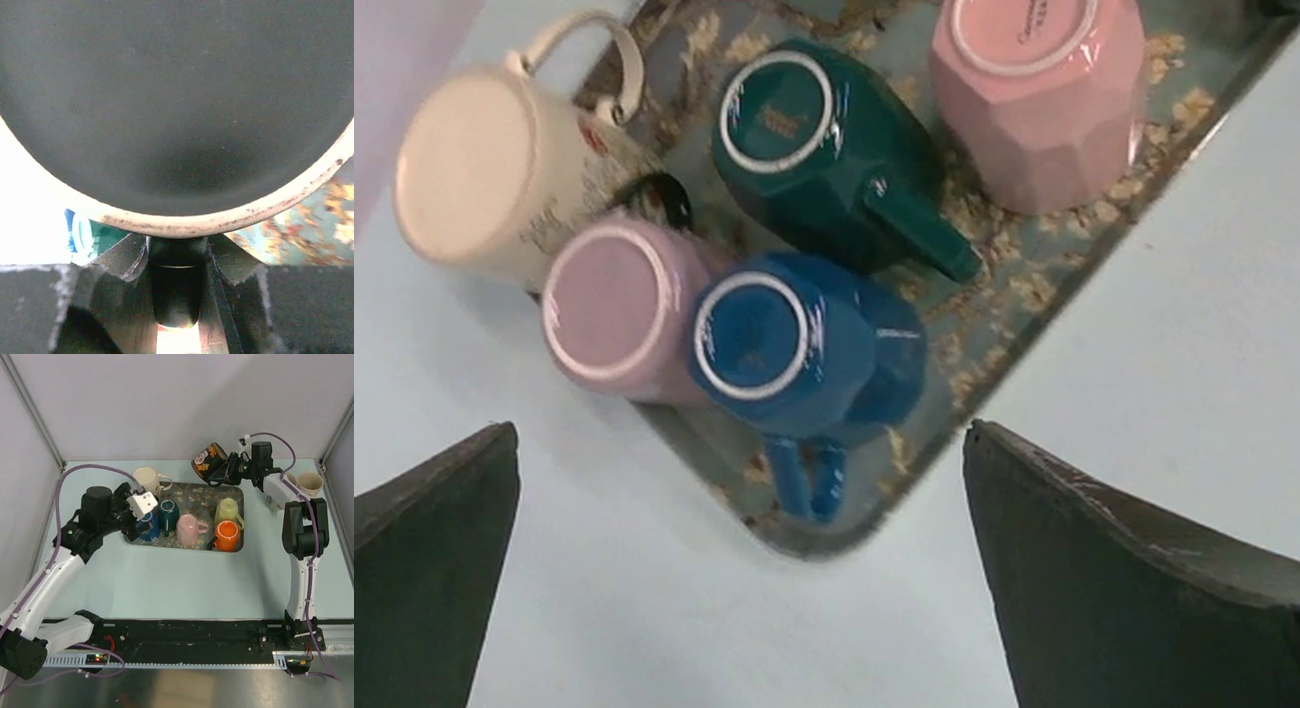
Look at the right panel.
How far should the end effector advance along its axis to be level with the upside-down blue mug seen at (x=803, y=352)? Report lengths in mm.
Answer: 97
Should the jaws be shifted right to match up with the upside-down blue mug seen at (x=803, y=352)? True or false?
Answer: true
